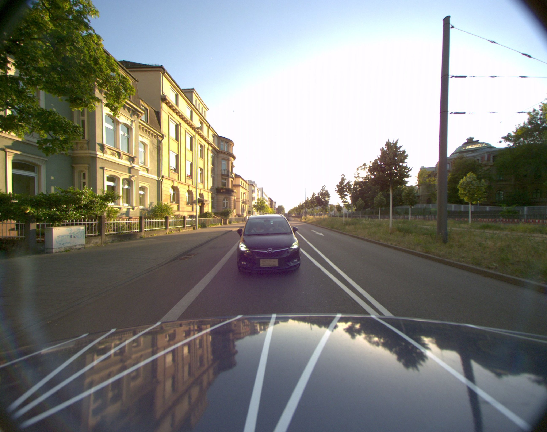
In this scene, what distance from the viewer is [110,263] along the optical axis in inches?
265

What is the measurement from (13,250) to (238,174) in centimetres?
5071

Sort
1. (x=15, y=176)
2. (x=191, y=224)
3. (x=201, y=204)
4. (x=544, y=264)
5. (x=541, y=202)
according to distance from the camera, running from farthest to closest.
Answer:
(x=541, y=202) → (x=201, y=204) → (x=191, y=224) → (x=15, y=176) → (x=544, y=264)

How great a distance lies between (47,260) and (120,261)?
226 centimetres

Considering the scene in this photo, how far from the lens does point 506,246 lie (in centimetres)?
748

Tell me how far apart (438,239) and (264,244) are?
7.85 meters

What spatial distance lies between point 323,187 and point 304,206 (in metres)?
29.1

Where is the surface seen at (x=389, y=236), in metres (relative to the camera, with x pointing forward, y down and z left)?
(11.72, 1.12, -7.02)

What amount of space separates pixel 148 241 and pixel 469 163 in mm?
67950

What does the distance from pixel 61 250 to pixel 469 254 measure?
48.2 feet

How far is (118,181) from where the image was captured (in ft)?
42.9

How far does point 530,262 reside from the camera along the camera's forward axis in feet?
18.0

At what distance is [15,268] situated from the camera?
5.70 metres

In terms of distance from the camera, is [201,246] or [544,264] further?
[201,246]

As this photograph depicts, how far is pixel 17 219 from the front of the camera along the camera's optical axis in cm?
653

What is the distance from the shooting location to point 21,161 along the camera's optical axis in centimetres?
919

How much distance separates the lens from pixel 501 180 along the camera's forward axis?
55461 millimetres

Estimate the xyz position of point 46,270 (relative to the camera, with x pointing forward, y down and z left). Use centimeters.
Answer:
(566, 154, 671)

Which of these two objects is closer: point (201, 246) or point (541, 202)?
point (201, 246)

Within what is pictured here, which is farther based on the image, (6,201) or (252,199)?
(252,199)

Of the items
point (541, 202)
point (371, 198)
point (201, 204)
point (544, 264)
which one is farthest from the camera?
point (371, 198)

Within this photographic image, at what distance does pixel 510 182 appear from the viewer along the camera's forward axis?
178ft

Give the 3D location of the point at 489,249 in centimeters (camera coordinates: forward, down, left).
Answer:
(668, 107, -747)
